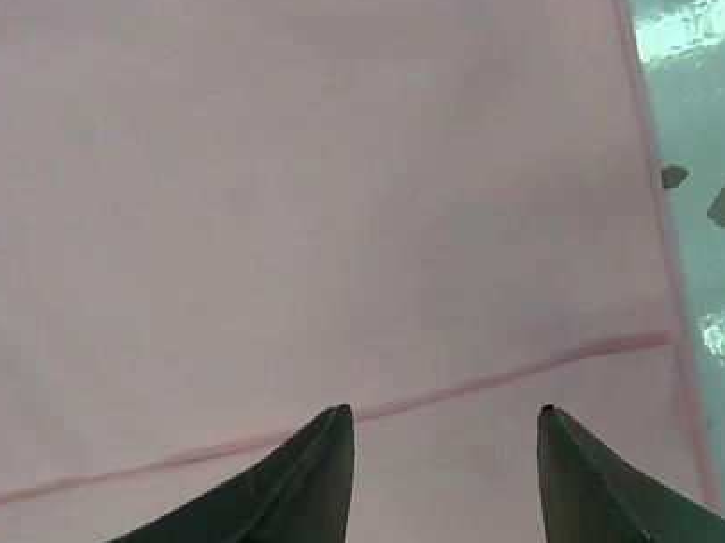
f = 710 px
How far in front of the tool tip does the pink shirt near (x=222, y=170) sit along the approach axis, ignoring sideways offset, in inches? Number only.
4.2
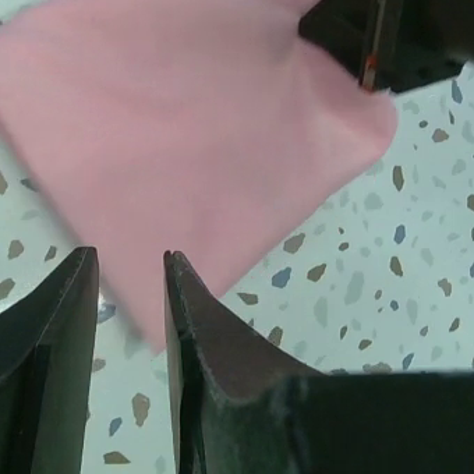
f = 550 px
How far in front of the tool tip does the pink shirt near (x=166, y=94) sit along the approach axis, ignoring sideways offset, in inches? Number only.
6.8
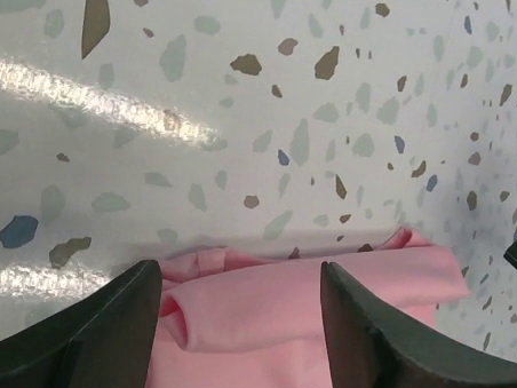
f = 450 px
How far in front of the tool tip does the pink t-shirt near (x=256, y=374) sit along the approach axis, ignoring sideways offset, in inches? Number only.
0.4
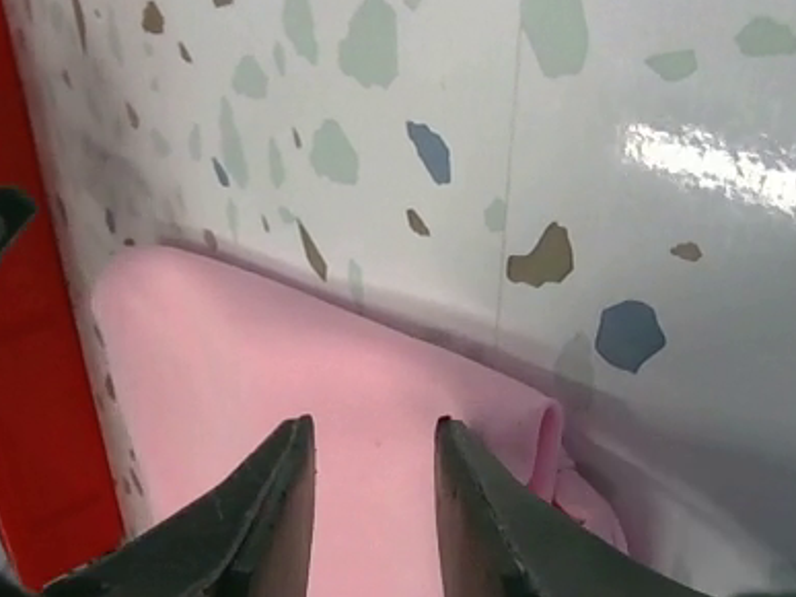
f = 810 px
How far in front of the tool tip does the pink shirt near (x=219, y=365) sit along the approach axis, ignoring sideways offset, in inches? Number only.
3.8
